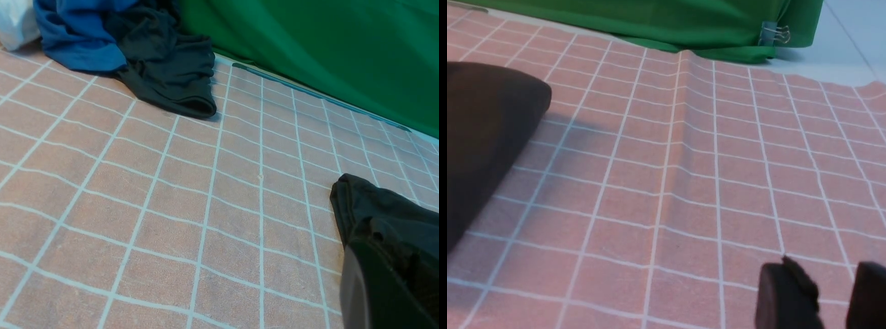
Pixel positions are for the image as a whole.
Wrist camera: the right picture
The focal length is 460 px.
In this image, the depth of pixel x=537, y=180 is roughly 0.349 metres.
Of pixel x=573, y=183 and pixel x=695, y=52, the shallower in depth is pixel x=573, y=183.
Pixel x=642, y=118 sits 0.451 metres from the camera.
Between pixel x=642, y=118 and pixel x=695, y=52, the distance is 0.202 metres.
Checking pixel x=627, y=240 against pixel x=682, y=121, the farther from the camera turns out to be pixel x=682, y=121.
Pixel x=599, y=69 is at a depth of 0.514 metres.
